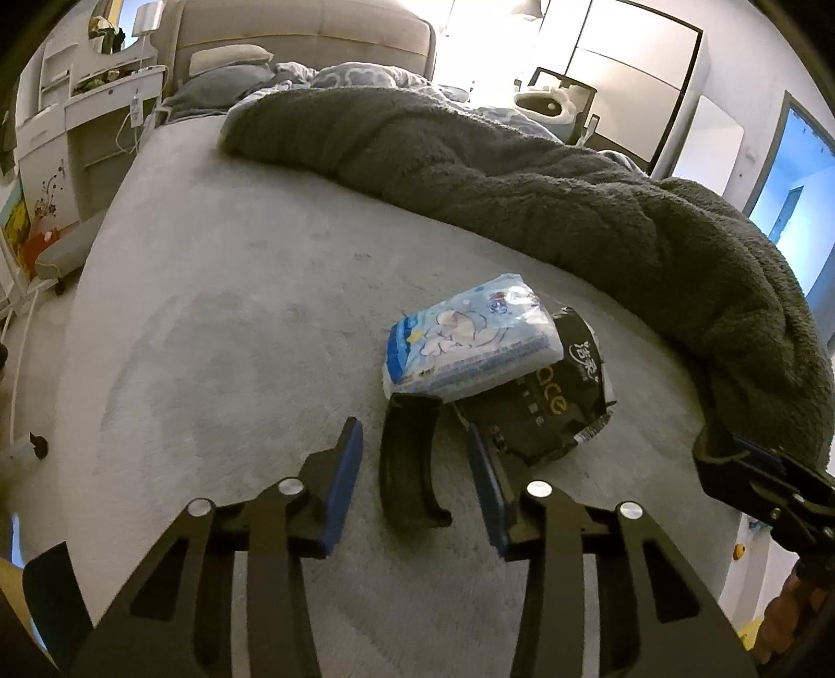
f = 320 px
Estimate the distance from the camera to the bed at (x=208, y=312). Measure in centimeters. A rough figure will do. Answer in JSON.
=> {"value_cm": 16}
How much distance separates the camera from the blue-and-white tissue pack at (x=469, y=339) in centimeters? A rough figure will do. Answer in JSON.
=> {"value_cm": 13}
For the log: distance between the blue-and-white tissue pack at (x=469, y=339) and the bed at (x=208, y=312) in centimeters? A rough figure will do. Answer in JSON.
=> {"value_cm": 14}
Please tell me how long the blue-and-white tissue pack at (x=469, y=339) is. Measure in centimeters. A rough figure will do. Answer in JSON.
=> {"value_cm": 7}
